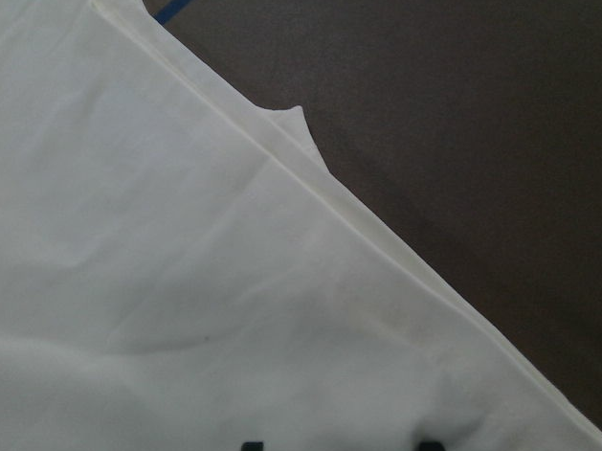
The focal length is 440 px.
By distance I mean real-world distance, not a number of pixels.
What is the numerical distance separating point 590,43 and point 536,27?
0.072 feet

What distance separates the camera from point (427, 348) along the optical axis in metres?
0.16

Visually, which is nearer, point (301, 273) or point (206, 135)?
point (301, 273)

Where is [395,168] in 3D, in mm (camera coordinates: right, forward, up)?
(40, 185, 24)

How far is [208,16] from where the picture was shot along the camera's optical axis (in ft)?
0.78

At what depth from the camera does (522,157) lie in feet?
0.56

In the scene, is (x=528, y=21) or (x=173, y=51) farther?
(x=173, y=51)

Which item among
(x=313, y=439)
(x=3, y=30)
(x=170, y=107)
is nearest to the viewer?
(x=313, y=439)

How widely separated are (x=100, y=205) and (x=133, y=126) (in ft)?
0.14

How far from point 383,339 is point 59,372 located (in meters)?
0.14

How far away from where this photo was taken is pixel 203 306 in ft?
0.61

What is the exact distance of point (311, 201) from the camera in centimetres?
18.3

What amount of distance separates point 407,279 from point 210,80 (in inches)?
5.43

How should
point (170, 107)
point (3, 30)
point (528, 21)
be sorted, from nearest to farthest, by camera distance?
point (528, 21) → point (170, 107) → point (3, 30)

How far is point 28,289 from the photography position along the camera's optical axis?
214mm

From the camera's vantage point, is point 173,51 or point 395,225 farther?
point 173,51

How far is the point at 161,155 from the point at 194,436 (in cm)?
12.6

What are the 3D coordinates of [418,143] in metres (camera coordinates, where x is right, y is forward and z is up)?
(0.049, 0.185, 0.034)

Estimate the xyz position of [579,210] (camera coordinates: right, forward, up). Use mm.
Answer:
(101, 159, 6)

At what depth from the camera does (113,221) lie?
21.1 cm

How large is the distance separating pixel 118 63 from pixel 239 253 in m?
0.13

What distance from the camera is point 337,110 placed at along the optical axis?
20.0 centimetres

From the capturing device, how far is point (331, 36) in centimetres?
21.3
